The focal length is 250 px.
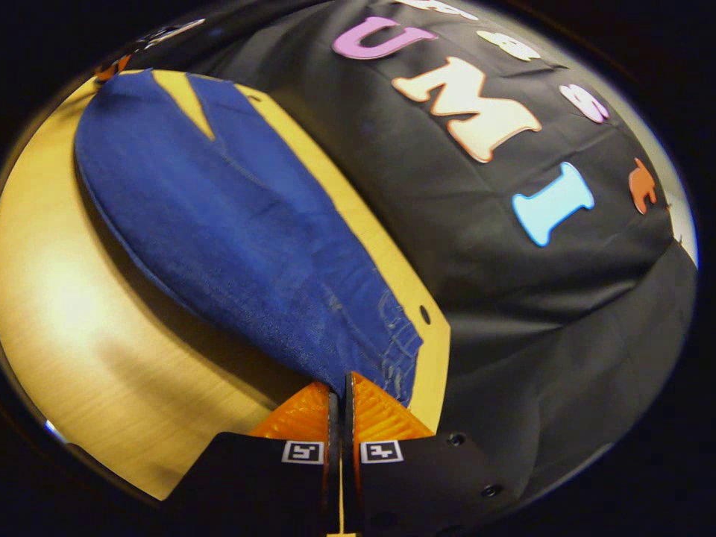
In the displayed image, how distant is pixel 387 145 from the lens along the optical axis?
0.519 metres

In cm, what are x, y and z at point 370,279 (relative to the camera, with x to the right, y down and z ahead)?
(2.0, 2.0, 38.2)

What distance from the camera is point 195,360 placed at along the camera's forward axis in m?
0.125

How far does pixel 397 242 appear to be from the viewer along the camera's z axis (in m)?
0.634

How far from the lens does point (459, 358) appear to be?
2.452ft

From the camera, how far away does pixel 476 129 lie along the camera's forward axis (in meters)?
0.431

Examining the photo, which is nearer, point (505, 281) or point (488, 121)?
point (488, 121)

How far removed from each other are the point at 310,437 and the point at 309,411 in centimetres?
2.2

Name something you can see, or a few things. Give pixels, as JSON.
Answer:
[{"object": "waist", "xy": [378, 350]}]

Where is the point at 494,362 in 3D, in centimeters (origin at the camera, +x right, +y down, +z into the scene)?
(48.1, 36.2, 66.9)

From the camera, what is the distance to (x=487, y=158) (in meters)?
0.456

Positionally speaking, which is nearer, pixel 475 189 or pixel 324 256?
pixel 324 256

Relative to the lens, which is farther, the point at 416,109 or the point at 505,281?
the point at 505,281

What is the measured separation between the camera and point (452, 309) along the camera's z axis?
0.684 m

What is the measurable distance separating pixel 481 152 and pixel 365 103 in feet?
1.072

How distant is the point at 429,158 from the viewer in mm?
502

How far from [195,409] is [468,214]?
62.5 cm
